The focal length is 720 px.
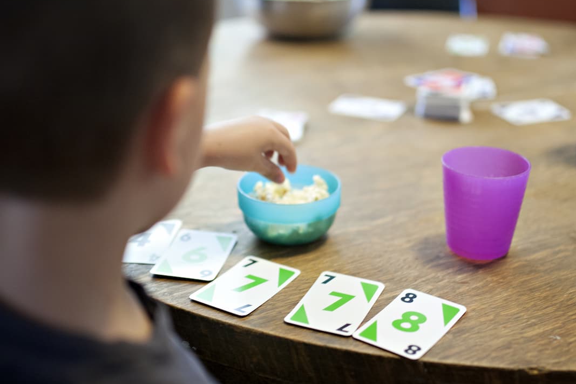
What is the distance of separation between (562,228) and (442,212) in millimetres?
168

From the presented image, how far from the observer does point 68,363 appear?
0.55 m

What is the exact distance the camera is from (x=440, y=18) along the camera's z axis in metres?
2.25

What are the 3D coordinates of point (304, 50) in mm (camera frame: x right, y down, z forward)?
(45, -378, 1916)

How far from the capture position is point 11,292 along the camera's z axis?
1.91ft

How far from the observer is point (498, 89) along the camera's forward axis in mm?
1630

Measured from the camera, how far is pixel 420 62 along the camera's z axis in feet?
5.96

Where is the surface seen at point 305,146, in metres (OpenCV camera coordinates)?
(0.03, -0.08, 1.32)

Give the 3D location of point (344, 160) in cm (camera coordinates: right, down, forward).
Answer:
(10, -5, 126)

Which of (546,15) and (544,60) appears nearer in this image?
(544,60)

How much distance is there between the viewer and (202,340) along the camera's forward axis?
0.85 metres

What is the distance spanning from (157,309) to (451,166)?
19.6 inches

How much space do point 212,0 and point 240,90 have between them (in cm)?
101

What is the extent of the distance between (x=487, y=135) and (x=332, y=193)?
0.51 m

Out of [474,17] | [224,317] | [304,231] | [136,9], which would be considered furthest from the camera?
[474,17]

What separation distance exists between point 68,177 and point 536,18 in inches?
142

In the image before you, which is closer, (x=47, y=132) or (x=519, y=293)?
(x=47, y=132)

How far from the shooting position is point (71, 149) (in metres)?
0.53

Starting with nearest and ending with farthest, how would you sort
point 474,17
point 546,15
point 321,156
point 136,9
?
1. point 136,9
2. point 321,156
3. point 474,17
4. point 546,15

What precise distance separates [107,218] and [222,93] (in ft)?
3.35

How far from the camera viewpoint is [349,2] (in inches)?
76.3

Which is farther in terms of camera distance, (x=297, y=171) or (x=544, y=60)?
(x=544, y=60)

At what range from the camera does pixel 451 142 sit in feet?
4.41
